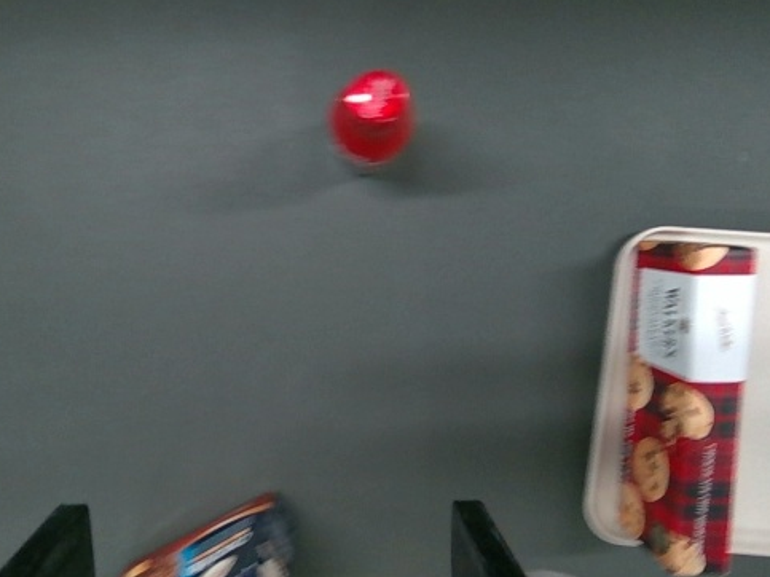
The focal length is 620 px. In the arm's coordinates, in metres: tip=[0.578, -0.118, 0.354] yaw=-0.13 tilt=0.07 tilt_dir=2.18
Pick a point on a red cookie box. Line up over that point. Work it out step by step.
Red cookie box: pixel (683, 402)
Going straight down, the gripper lands at: (316, 321)
Offset right in the picture: about 0.252 m
Offset up in the picture: about -0.044 m
Picture right, in the arm's axes = (cos(yaw), sin(yaw)) = (cos(-0.13), sin(-0.13)) = (0.992, -0.130)
Picture up, in the arm's axes = (-sin(yaw), cos(yaw)) = (0.130, 0.992)
Move = offset right * picture right + offset up * picture up = 0.252 * (0.992, -0.130) + (-0.044) * (0.130, 0.992) = (0.244, -0.076) m
Target = tip + move = (0.578, -0.118) + (0.244, -0.076) = (0.822, -0.194) m
Length of the move = sqrt(0.244^2 + (-0.076)^2) = 0.256 m
Lined up before moving (within 0.02 m)? 0.256 >= 0.02, so no
